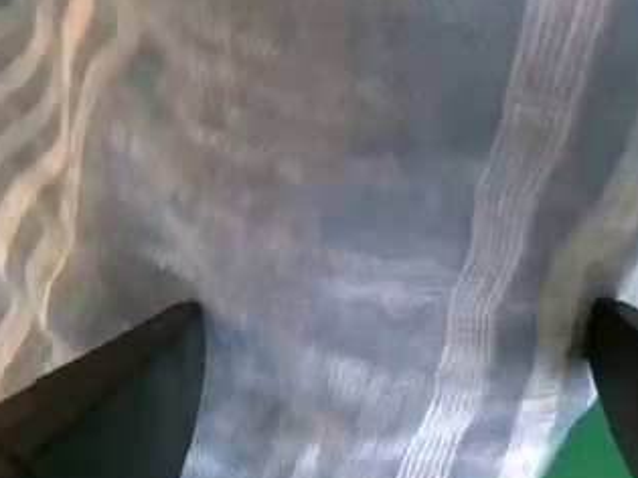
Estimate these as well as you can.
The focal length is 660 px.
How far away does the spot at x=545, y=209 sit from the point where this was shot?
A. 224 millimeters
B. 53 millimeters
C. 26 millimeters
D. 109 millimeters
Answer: D
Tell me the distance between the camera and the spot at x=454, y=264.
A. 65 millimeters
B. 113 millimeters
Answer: B
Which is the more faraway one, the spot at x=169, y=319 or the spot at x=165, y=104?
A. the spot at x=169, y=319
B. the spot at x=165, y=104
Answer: B
